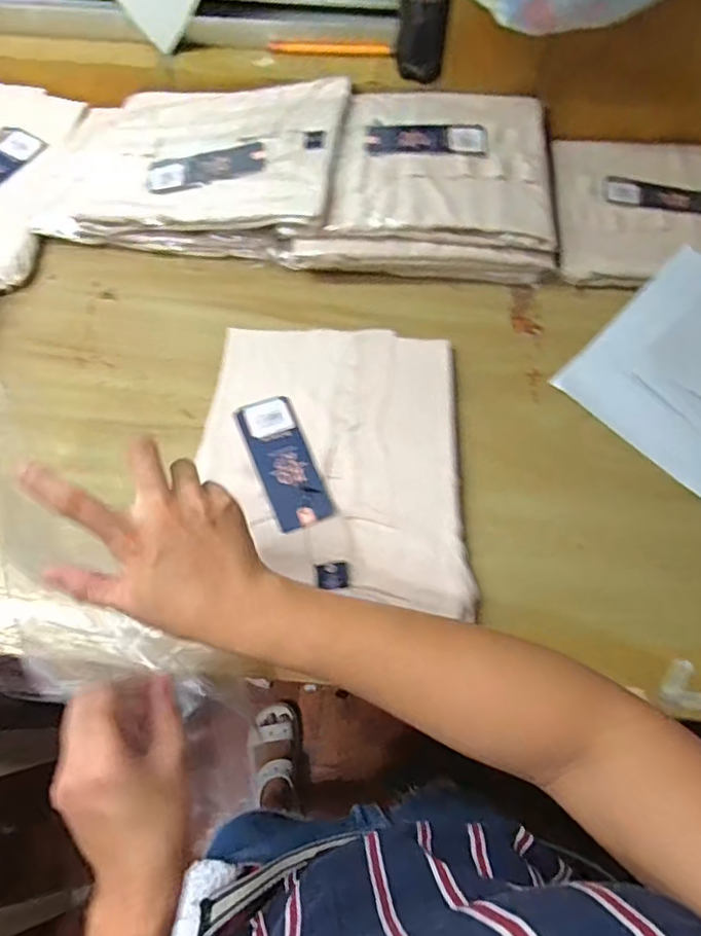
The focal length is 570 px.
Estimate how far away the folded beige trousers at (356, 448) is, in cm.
47.8
